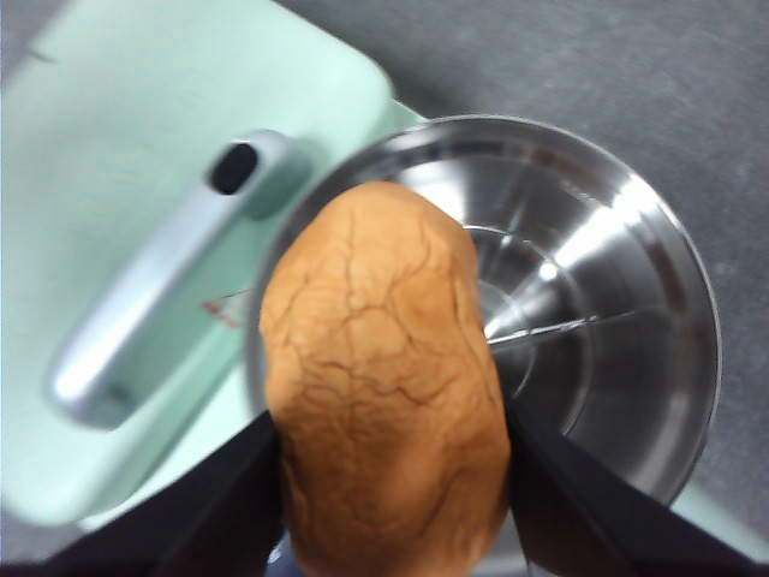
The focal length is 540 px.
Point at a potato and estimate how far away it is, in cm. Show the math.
Position in the image: (386, 397)
Edges: (268, 400), (494, 367)
Apparent size = sqrt((494 - 268)^2 + (400 - 367)^2) = 228 px
Actual size ≈ 4.4 cm
Depth = focal length * actual size / apparent size = 540 * 4.4 / 228 = 10.4 cm
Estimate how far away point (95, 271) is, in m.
0.245
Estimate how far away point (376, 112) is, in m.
0.254
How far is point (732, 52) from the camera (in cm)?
34.3
